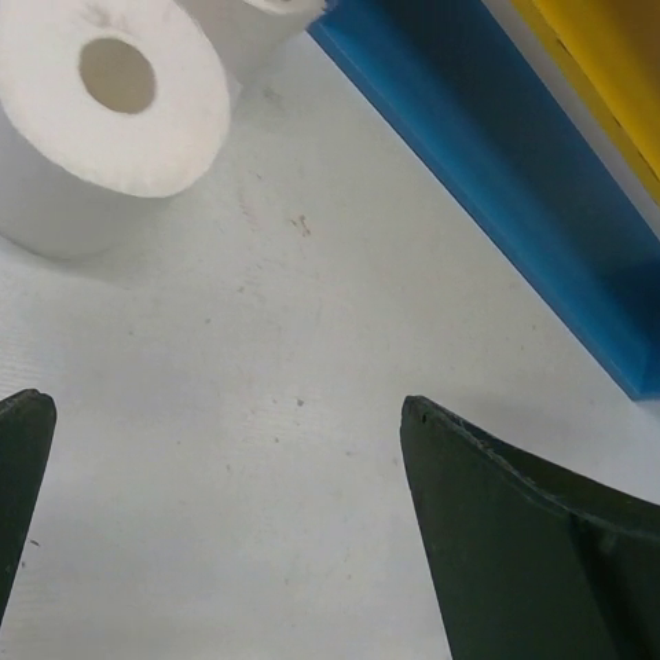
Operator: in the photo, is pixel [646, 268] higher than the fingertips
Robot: yes
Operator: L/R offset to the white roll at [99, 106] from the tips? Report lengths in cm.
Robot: left: 5.8 centimetres
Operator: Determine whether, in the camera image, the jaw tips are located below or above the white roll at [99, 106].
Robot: below
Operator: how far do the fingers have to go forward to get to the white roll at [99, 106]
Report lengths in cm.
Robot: 15.3 centimetres
